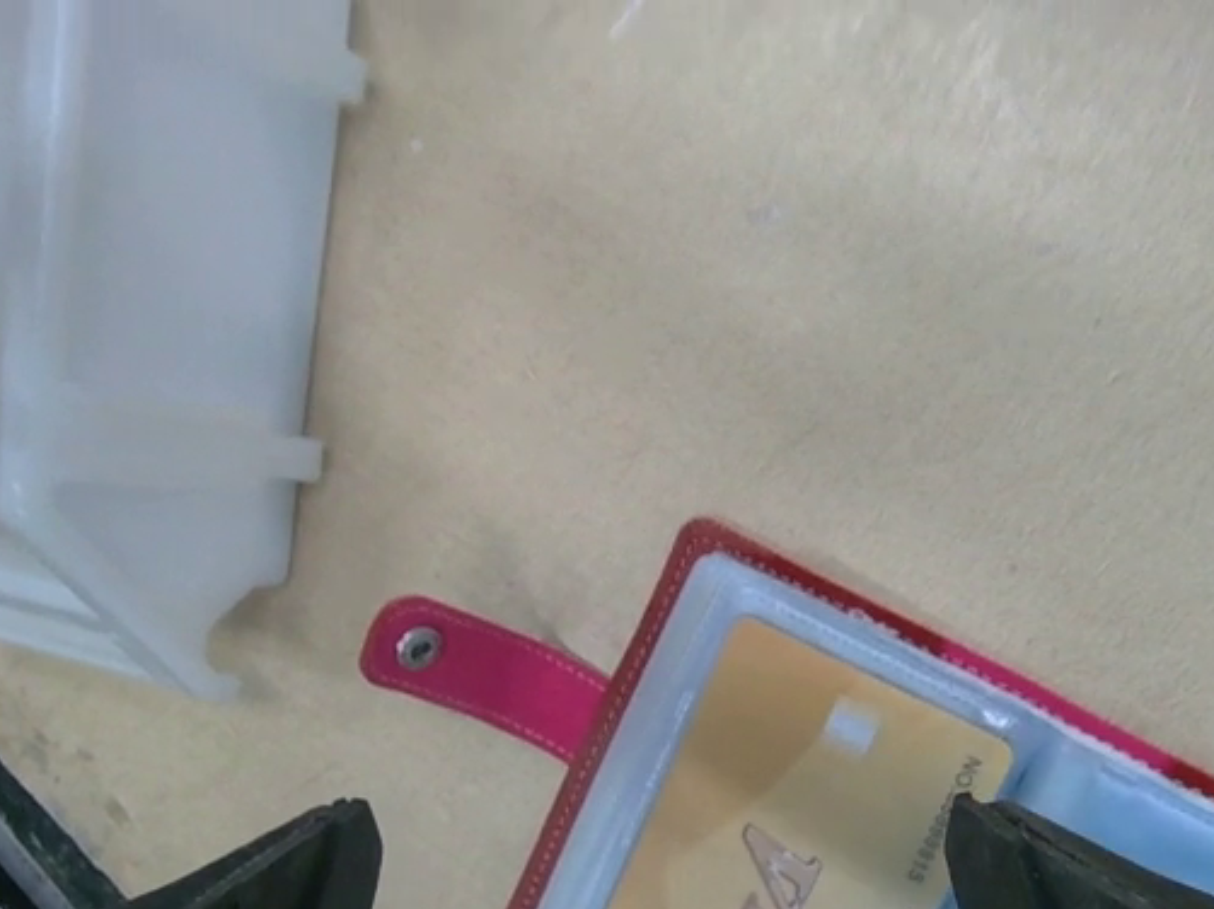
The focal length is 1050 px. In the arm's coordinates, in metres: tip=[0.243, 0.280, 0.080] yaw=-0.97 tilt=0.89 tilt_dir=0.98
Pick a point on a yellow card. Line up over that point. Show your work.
Yellow card: pixel (784, 883)
Spot straight below the gripper: (776, 806)
Error right in the picture ≈ 0.001 m
Error up in the picture ≈ -0.014 m
Picture right, in the arm's axes = (cos(yaw), sin(yaw)) = (cos(-0.97), sin(-0.97)) = (0.565, -0.825)
Picture up, in the arm's axes = (-sin(yaw), cos(yaw)) = (0.825, 0.565)
Move = error right × picture right + error up × picture up = 0.001 × (0.565, -0.825) + (-0.014) × (0.825, 0.565) = (-0.011, -0.009) m
New position = tip + move = (0.243, 0.280) + (-0.011, -0.009) = (0.232, 0.271) m
Length of the move = √((-0.011)² + (-0.009)²) = 0.014 m
Lined up before moving (within 0.02 m)? 0.014 < 0.02, so yes
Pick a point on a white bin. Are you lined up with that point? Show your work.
White bin: pixel (73, 513)
Spot straight below the gripper: (776, 806)
Error right in the picture ≈ -0.121 m
Error up in the picture ≈ 0.055 m
Picture right, in the arm's axes = (cos(yaw), sin(yaw)) = (cos(-0.97), sin(-0.97)) = (0.565, -0.825)
Picture up, in the arm's axes = (-sin(yaw), cos(yaw)) = (0.825, 0.565)
Move = error right × picture right + error up × picture up = -0.121 × (0.565, -0.825) + 0.055 × (0.825, 0.565) = (-0.023, 0.131) m
New position = tip + move = (0.243, 0.280) + (-0.023, 0.131) = (0.220, 0.411) m
Length of the move = √((-0.023)² + 0.131²) = 0.133 m
Lined up (within 0.02 m)? 0.133 ≥ 0.02, so no
